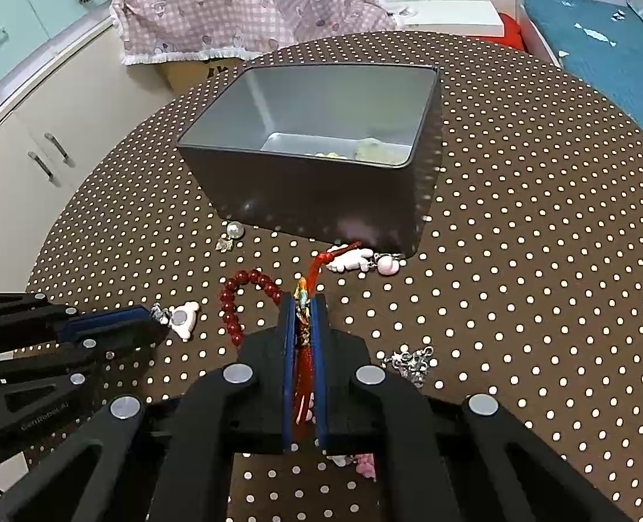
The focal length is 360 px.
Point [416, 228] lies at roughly 18.0 centimetres from the camera.
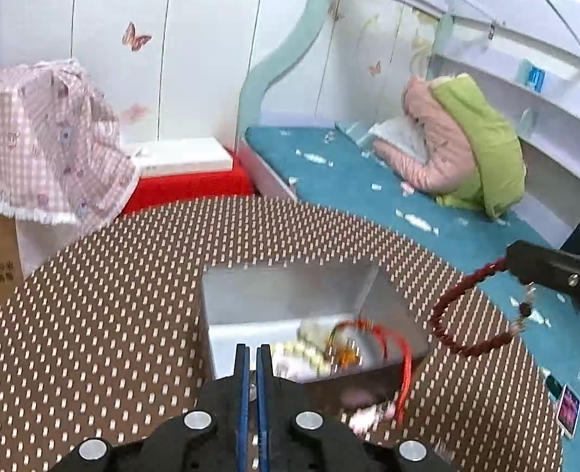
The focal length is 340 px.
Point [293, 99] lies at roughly 158.7 centimetres from the camera.
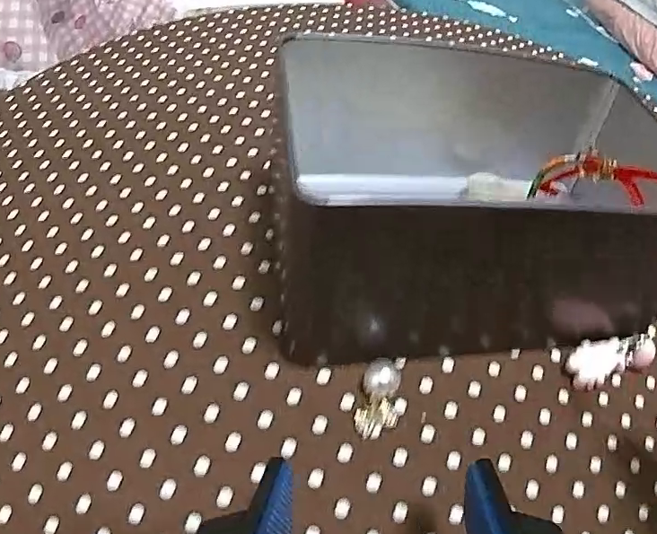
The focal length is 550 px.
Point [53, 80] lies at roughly 28.7 centimetres from the camera.
